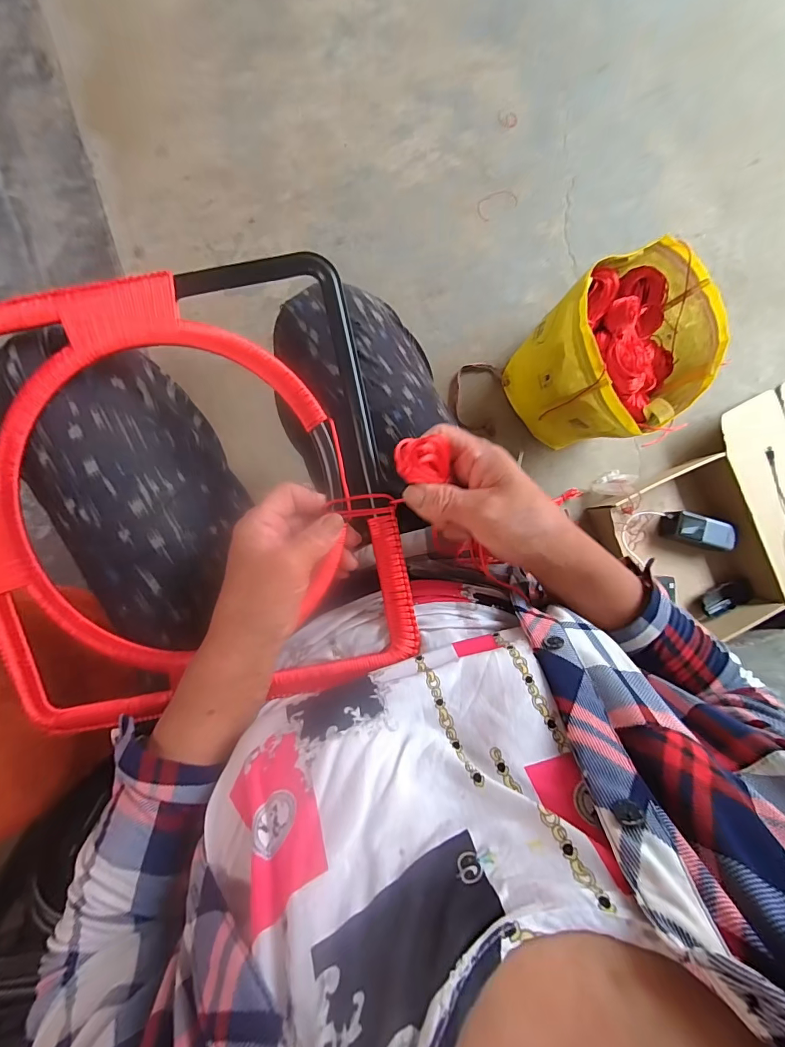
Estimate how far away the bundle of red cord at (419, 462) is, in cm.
30.0
